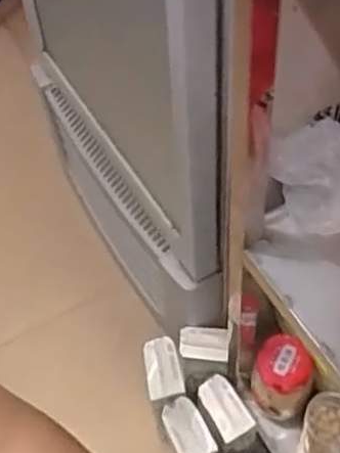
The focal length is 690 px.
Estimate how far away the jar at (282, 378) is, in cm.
112.1
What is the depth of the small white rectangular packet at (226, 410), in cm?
113.2
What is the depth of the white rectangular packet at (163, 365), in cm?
115.9
